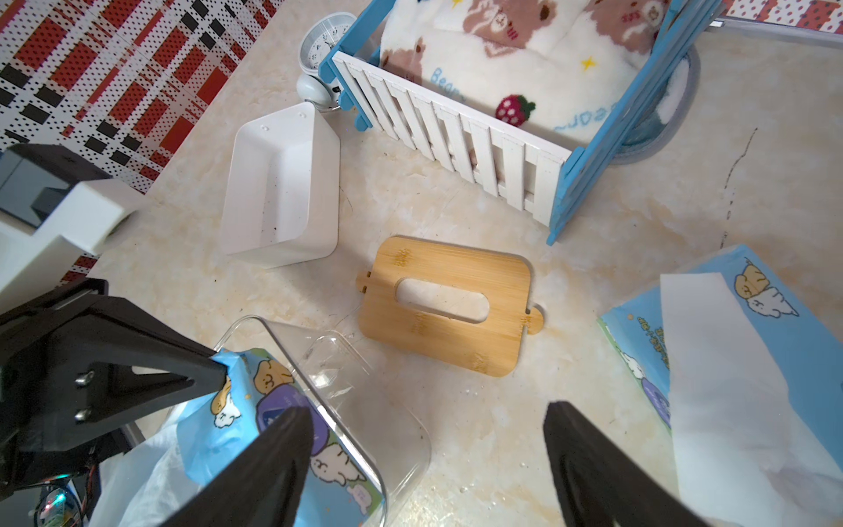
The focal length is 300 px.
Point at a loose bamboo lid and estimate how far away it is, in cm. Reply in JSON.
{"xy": [448, 305], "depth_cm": 31.3}
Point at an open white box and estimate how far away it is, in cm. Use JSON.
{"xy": [282, 191], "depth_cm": 42.6}
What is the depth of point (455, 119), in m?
0.26
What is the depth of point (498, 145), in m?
0.25
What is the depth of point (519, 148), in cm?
22.8
